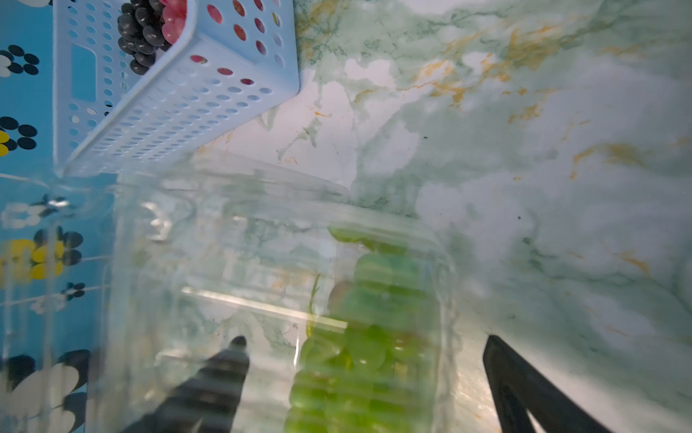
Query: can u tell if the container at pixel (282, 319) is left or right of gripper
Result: left
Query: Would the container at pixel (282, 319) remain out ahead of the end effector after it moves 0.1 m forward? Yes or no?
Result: no
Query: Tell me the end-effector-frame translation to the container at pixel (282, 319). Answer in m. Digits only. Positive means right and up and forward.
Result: [-0.064, -0.072, 0.076]
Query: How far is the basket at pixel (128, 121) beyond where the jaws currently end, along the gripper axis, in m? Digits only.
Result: 0.145
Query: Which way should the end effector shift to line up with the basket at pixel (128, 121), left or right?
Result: left
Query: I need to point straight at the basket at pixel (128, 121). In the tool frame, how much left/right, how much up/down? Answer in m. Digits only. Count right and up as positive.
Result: [-0.193, 0.062]
